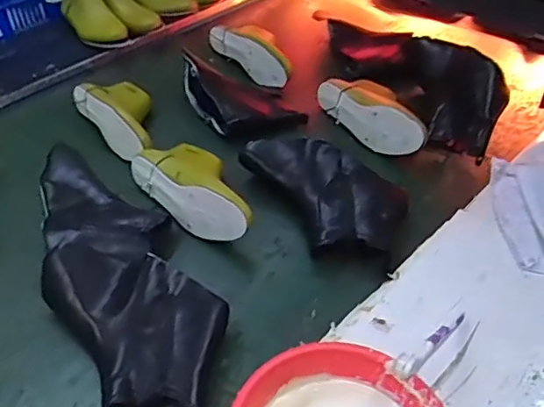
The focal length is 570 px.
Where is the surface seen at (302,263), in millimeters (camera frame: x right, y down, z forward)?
(39, 78, 744)

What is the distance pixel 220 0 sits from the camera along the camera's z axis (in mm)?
1312

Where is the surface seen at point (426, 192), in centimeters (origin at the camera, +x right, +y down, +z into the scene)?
(23.0, -1.6, 84.9)

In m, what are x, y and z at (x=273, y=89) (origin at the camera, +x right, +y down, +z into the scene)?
(0.002, -0.202, 1.016)

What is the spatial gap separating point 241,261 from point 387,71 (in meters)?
0.510

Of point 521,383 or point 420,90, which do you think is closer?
point 521,383

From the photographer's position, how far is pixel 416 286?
2.271 feet

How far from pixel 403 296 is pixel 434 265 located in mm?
68

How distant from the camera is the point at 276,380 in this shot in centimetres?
52.6

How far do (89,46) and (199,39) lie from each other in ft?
0.775

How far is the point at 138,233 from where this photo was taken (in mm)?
743

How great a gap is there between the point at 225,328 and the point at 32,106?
65.9 centimetres

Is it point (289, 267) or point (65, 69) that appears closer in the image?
point (289, 267)

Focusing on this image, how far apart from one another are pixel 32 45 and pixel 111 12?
19.8 cm

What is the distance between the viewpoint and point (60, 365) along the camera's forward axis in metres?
0.656

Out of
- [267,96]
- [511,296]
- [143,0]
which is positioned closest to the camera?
[511,296]

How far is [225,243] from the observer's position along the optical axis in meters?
0.786

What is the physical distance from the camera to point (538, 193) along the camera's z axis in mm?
803

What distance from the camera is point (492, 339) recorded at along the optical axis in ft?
2.109

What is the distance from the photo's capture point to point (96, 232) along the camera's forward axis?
746mm

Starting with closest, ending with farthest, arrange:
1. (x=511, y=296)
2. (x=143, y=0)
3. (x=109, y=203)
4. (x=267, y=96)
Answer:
(x=511, y=296)
(x=109, y=203)
(x=267, y=96)
(x=143, y=0)

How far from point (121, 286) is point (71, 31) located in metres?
0.747

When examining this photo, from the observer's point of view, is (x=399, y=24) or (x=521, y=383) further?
(x=399, y=24)
